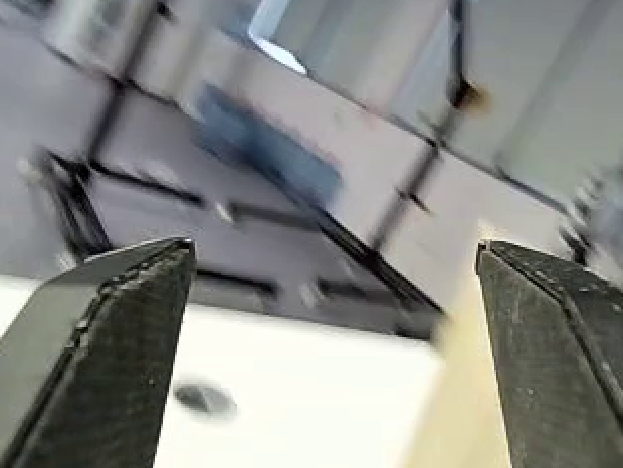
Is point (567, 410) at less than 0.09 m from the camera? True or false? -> true
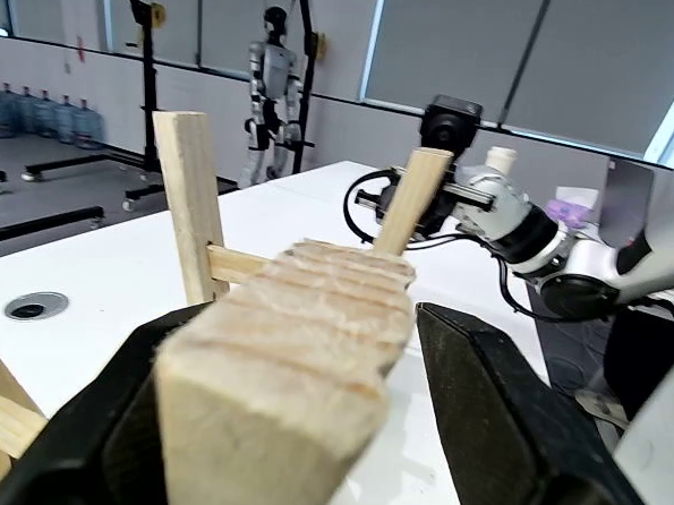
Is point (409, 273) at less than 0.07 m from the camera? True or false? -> false
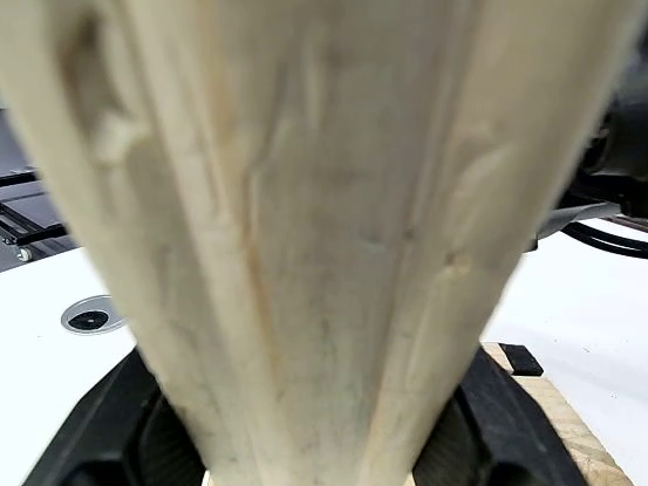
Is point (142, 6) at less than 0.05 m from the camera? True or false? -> true
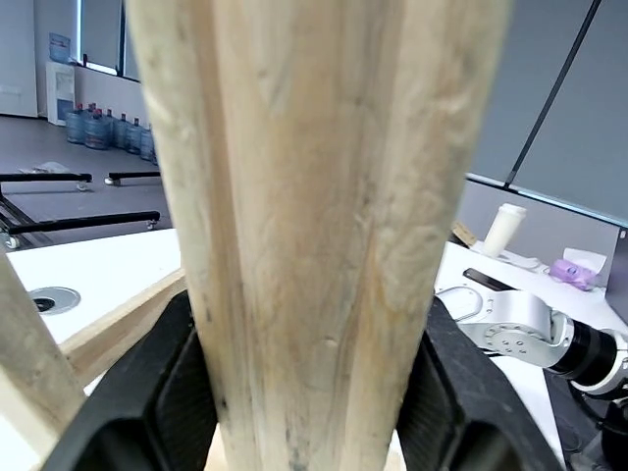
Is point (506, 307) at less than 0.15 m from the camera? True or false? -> false
